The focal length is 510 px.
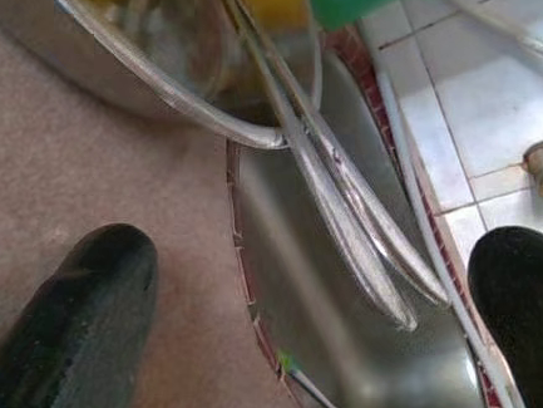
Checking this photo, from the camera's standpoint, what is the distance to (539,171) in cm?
45.4

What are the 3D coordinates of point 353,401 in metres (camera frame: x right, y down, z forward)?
(0.087, 0.210, 0.527)

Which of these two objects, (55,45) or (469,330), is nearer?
(55,45)

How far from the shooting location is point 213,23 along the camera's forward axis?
5.98 inches

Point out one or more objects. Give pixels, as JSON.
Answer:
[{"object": "thin metal utensils", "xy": [344, 202]}]

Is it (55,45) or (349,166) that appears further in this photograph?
(349,166)

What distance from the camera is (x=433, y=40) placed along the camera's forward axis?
0.467 metres

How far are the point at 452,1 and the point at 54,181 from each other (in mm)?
440

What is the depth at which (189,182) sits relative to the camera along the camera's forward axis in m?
0.141

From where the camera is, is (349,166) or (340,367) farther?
(340,367)

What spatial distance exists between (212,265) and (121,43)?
0.236ft

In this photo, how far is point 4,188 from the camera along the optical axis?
90 mm

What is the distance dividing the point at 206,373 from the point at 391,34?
0.424 metres

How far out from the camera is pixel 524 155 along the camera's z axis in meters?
0.491

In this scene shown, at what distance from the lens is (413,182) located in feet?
1.449

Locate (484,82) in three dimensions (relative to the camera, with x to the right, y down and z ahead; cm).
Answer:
(20.2, -11.5, 47.3)

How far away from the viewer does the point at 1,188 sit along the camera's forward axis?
8.9 centimetres

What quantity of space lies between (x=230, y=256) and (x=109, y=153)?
0.161 ft
